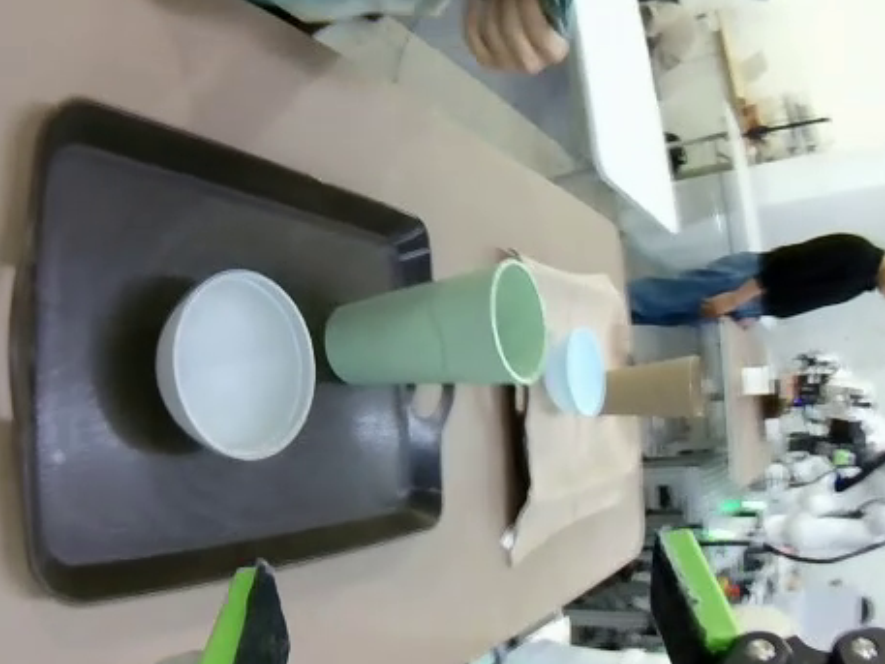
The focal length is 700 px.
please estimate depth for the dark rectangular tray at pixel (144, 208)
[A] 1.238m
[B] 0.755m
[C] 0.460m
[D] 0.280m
[C]
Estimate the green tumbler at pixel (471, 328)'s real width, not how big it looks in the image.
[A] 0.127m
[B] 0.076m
[B]
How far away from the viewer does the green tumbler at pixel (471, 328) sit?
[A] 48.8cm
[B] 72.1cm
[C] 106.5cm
[A]
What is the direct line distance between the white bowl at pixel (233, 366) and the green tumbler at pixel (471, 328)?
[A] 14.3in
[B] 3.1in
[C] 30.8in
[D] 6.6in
[D]
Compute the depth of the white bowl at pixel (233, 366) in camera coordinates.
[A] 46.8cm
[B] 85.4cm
[A]
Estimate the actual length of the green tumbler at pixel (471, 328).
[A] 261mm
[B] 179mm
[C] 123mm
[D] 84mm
[B]
